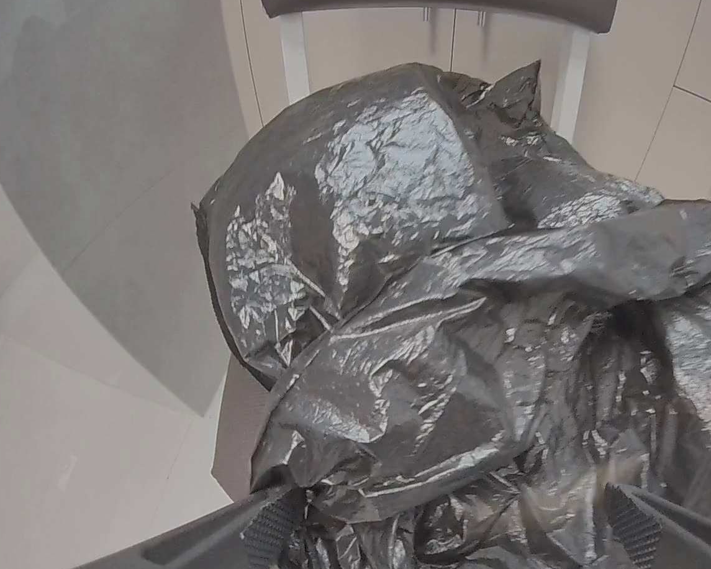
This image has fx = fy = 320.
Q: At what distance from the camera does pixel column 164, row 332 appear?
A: 21.2 in.
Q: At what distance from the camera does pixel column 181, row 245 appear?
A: 22.3 in.
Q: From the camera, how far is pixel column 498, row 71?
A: 17.7 in.
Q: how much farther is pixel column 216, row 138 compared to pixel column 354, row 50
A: 3.7 in.
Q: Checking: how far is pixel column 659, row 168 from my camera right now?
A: 16.5 in.
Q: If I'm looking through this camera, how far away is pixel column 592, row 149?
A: 18.3 in.
